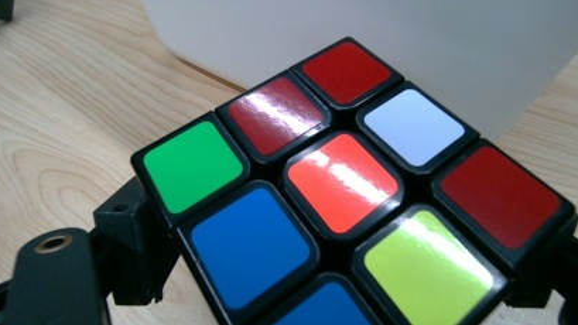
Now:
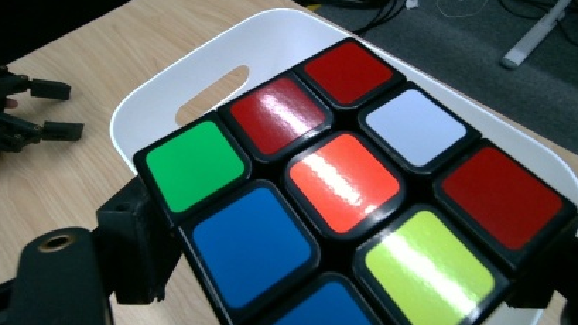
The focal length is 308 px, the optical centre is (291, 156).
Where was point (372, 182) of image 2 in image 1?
moved
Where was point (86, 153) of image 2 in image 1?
[21, 32]
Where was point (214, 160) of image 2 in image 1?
moved
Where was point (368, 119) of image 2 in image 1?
moved
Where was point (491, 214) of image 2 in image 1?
on the gripper
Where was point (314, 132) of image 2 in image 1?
moved
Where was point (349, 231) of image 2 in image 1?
moved
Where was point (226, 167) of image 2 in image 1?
moved
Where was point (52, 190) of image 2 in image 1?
out of view
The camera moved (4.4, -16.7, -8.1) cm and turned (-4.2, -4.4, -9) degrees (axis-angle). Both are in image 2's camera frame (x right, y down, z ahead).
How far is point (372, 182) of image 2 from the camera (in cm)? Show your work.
Match in image 1: it moved, so can't triangulate
Depth ≈ 6.9 cm
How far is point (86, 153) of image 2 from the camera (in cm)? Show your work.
Match in image 1: (21, 32)
Lens distortion: small
With the camera's turn undone = (21, 32) rotated by (4.2, 4.4, 9) degrees = (75, -25)
Disparity in y = -25 − 153 = -178 px
Pixels from centre = -25 − 156 = -181 px
Depth = (focal length × move down − pixels from centre × move ahead) / disparity = (308 × (-16.7) − (-181) × (-8.1)) / (-178) = (-5143.6 − 1466.1) / (-178) = -6609.7 / (-178) = 37.1 cm
